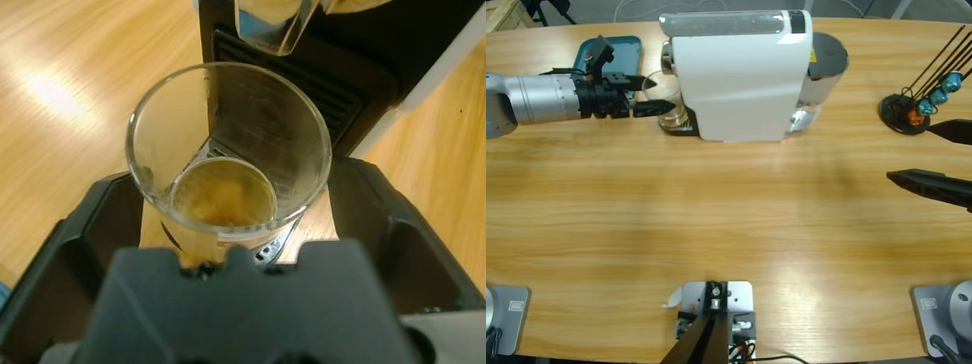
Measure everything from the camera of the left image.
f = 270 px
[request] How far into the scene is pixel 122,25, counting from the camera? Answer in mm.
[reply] Its depth is about 276 mm.
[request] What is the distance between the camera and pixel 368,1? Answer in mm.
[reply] I'd estimate 76 mm.
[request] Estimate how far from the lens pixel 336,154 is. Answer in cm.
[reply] Estimated at 13.9 cm.
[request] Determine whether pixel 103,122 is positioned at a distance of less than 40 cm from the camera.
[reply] yes
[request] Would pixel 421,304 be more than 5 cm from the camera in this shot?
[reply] yes
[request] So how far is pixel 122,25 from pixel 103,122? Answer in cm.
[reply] They're about 12.4 cm apart.
